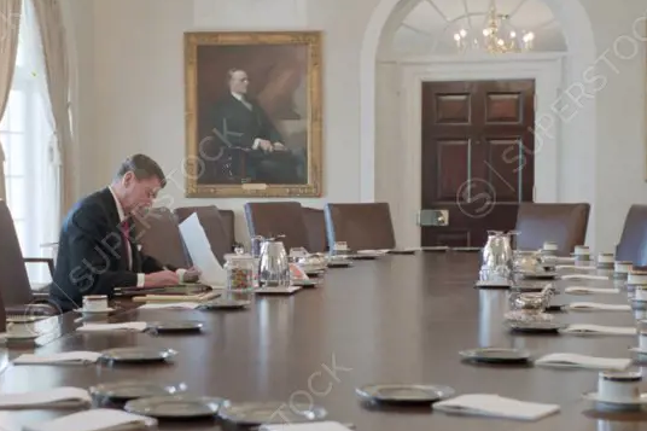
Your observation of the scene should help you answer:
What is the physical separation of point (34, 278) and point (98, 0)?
2.53 m

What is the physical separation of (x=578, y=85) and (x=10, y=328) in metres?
7.33

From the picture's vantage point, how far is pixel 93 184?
957 cm

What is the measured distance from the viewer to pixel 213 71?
378 inches

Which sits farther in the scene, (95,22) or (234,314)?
(95,22)

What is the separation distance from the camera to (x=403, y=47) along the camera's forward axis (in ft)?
33.6

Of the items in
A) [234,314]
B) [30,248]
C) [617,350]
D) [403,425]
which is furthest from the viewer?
[30,248]

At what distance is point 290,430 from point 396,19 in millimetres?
8313

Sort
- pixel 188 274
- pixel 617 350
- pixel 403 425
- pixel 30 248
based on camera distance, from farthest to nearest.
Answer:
pixel 30 248
pixel 188 274
pixel 617 350
pixel 403 425

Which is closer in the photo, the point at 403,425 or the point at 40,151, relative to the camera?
the point at 403,425

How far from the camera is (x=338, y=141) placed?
9714 millimetres

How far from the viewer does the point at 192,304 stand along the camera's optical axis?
3731 millimetres

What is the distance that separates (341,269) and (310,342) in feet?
8.56

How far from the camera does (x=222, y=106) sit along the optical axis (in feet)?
31.5

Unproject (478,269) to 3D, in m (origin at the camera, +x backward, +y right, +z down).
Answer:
(-5.60, 0.76, 0.27)

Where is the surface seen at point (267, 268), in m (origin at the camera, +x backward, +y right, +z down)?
(-4.35, -0.22, 0.21)

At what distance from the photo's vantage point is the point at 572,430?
1.90 m

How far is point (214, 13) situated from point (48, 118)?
1815 millimetres

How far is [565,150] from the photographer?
9.74 metres

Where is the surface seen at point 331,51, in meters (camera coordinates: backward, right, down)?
(-9.64, 0.06, -1.40)

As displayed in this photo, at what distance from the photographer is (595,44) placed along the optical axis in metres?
9.40

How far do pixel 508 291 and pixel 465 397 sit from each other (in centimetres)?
226

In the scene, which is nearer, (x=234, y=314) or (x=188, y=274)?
(x=234, y=314)
